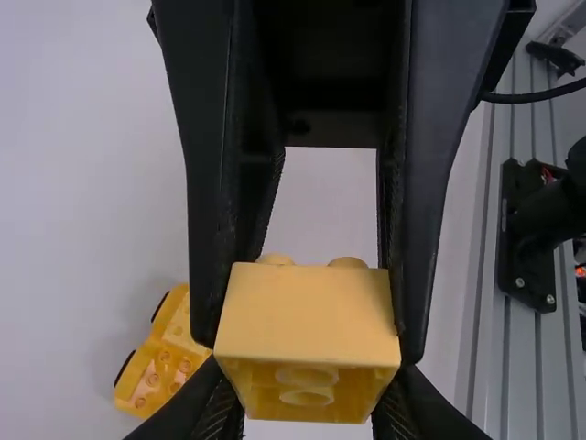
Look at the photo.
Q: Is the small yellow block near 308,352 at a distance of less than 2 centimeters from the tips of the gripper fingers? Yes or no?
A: No.
